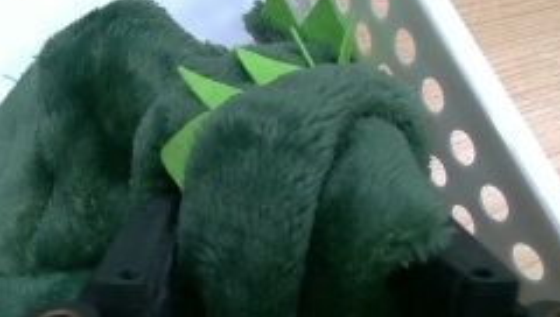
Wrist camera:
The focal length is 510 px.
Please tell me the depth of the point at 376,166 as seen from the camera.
Around 7.3cm
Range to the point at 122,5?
Around 12.7cm
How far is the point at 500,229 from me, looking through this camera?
Around 11.5cm
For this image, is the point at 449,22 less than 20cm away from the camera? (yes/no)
Yes
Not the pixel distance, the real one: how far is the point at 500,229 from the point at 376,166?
Around 5.7cm
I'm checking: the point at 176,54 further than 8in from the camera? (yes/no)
No
